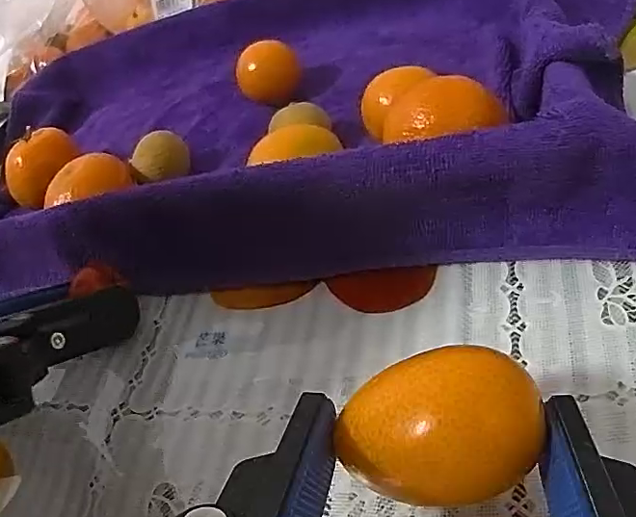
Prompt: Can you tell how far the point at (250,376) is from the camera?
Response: 17.5cm

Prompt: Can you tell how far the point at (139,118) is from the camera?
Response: 33.6cm

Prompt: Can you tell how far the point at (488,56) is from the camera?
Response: 24.9cm

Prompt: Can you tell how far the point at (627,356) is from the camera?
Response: 13.4cm

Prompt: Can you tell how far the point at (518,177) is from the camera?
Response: 15.5cm

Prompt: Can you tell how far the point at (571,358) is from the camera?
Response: 14.0cm

